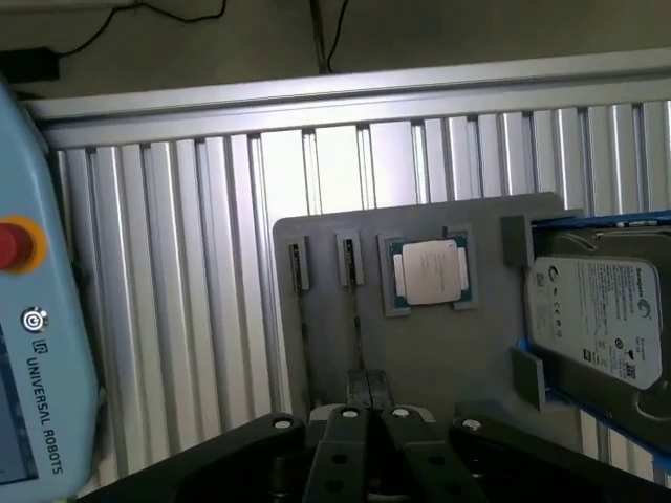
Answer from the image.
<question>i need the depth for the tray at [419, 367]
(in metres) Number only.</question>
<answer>0.29</answer>
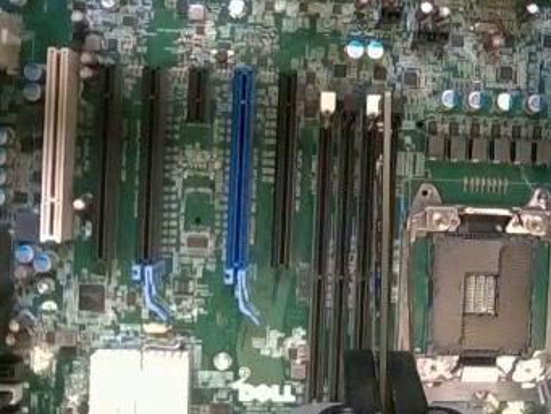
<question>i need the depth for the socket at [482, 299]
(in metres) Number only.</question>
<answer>0.30</answer>
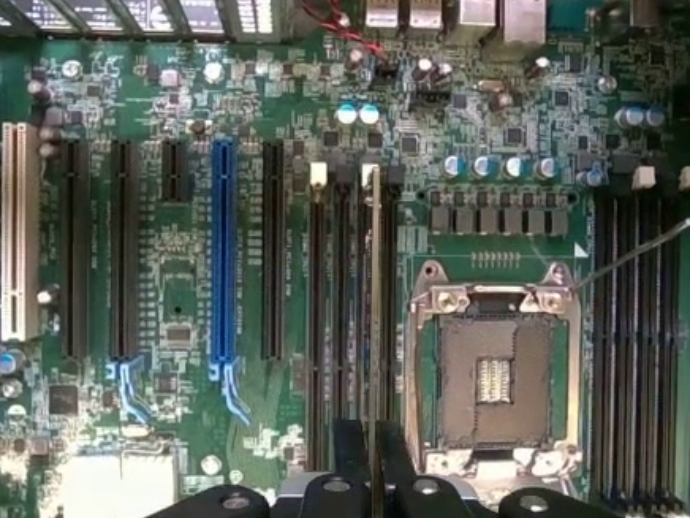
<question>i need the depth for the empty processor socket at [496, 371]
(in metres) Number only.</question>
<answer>0.27</answer>
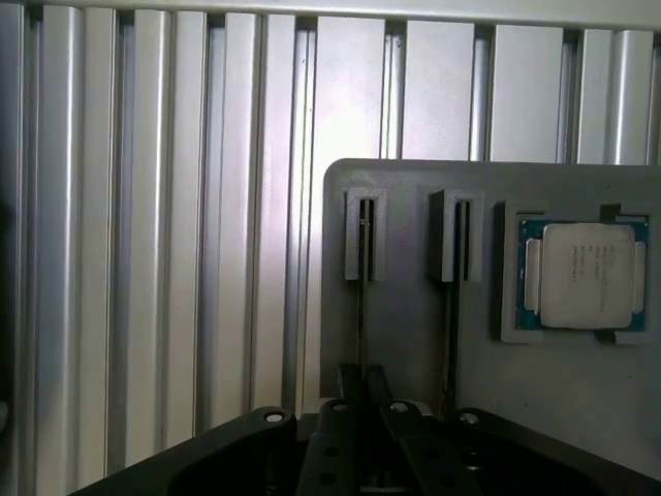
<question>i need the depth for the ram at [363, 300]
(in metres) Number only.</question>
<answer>0.17</answer>
